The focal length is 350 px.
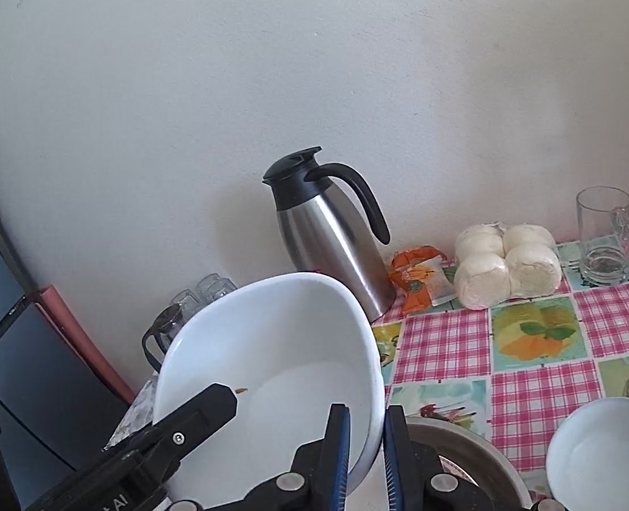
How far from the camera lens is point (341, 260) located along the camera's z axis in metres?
0.499

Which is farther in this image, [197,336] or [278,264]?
[278,264]

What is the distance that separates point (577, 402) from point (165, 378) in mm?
354

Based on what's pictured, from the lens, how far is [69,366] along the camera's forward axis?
3.864ft

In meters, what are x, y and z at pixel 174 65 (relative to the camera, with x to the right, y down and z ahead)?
(-0.290, -0.393, 0.596)

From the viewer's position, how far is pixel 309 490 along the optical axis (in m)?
0.069

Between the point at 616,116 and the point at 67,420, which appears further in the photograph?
the point at 67,420

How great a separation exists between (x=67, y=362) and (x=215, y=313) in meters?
1.478

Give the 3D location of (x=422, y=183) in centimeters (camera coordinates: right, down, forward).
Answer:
(17.6, -12.4, 56.0)

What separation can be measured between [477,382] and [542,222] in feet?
1.091

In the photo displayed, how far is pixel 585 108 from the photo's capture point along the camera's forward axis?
1.262 feet

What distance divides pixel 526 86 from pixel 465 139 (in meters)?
0.135

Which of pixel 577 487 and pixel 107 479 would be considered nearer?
pixel 107 479

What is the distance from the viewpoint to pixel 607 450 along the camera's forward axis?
6.90 inches

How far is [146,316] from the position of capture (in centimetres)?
106.8

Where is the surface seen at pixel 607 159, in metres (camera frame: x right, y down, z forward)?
(0.453, -0.184, 0.403)

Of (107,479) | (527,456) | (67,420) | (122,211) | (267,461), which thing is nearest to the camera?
(107,479)

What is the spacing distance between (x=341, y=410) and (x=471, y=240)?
0.415 metres

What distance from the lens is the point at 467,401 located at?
1.071ft

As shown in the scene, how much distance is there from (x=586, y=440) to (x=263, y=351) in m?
0.266

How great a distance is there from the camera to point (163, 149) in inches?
27.90

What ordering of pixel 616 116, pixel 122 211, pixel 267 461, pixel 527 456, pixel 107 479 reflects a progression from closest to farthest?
pixel 107 479
pixel 267 461
pixel 527 456
pixel 616 116
pixel 122 211

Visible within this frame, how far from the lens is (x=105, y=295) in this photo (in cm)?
111.9
